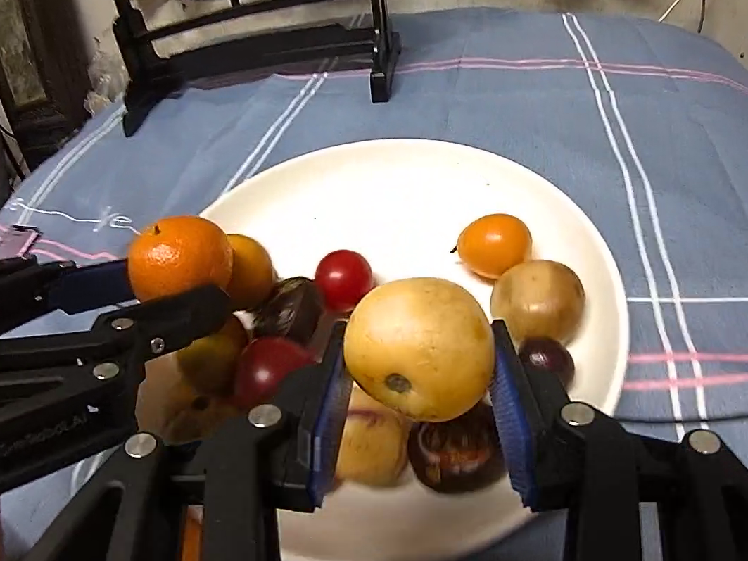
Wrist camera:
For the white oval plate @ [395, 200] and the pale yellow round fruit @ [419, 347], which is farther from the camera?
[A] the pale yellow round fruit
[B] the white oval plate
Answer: B
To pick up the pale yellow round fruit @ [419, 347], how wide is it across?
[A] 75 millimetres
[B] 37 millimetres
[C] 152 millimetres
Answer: B
